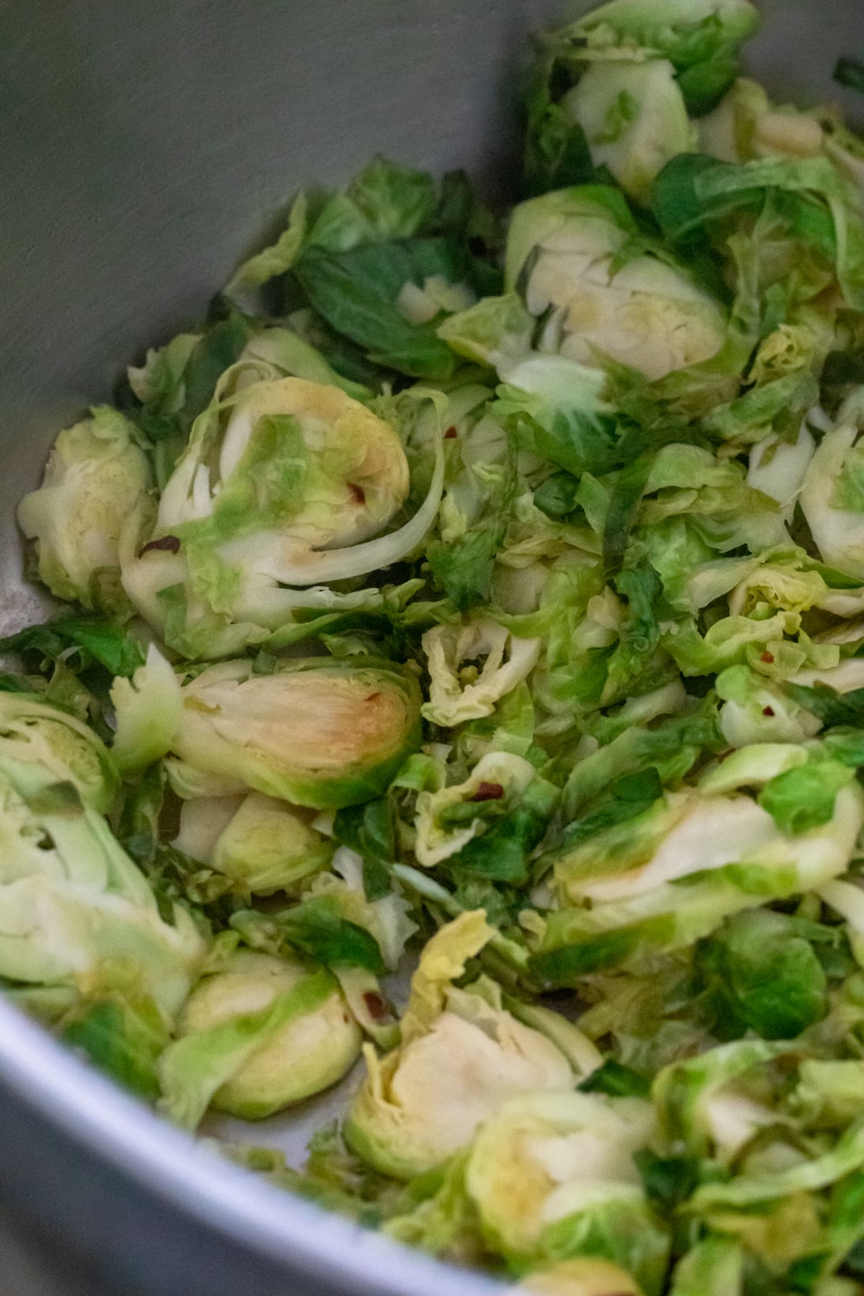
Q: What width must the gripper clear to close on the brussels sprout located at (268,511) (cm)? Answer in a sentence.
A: For the brussels sprout located at (268,511), the width is 3.0 cm.
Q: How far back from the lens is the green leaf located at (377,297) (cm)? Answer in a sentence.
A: The scene depth at the green leaf located at (377,297) is 24.5 cm.
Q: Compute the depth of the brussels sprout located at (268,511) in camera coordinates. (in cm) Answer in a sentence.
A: Relative to the camera, the brussels sprout located at (268,511) sits at a depth of 22.3 cm.
